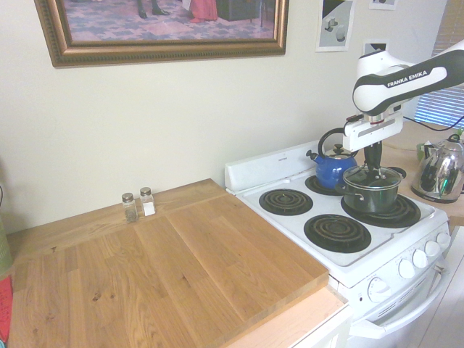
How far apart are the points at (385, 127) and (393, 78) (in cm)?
26.7
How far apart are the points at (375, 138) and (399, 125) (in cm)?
8.9
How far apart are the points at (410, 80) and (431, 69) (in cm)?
4.1
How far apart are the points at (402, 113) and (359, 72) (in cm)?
19.7
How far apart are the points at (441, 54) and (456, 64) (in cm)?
3.6
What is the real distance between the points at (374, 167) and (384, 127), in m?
0.13
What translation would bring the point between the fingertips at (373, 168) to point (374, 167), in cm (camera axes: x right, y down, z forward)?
-0.5, -0.2, -1.6
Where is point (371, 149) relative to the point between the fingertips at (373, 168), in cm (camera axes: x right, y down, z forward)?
-2.9, -5.5, -4.5
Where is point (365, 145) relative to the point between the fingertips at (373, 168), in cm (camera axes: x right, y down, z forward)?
-5.7, -6.6, -6.8
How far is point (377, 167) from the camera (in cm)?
90.0
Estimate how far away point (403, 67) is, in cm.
68.1
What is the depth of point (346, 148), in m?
0.84
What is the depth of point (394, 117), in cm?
84.8
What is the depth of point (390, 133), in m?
0.86
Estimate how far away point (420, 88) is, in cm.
57.1
